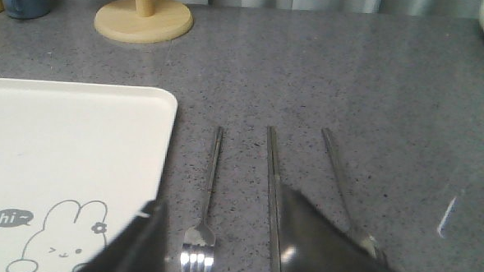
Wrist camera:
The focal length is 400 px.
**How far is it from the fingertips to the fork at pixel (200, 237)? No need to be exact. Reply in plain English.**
It's 21 cm.

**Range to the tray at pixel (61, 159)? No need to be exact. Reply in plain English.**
Estimated at 38 cm.

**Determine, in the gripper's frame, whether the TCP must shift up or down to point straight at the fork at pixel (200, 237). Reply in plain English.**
It's down.

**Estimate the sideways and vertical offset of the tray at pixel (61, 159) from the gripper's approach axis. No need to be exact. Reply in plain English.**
It's 15 cm left and 10 cm down.

